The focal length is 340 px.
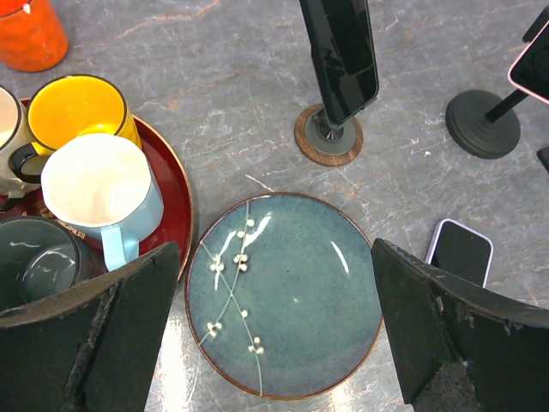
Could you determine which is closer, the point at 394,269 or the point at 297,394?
the point at 394,269

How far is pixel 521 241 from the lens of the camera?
444 millimetres

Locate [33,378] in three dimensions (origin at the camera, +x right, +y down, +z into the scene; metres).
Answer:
(-0.046, 0.032, 0.062)

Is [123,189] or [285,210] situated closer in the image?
[123,189]

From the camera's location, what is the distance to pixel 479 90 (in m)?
0.501

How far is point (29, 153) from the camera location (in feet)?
1.004

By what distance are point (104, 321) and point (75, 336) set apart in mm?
12

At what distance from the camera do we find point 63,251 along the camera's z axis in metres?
0.338

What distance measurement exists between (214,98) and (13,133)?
225mm

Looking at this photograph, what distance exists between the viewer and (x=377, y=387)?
0.359 m

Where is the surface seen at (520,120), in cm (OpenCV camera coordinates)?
(37.2, -13.4, 51.4)

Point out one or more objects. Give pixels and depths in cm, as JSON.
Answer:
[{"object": "red tray", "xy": [177, 193], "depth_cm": 38.3}, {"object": "yellow mug", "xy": [77, 111], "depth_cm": 34.5}, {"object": "pale blue mug", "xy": [98, 193], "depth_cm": 26.7}]

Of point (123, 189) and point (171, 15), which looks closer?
point (123, 189)

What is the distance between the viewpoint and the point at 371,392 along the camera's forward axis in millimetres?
356

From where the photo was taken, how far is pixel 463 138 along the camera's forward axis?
0.470m

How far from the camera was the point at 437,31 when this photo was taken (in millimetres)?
550

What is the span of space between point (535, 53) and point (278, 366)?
1.365 ft
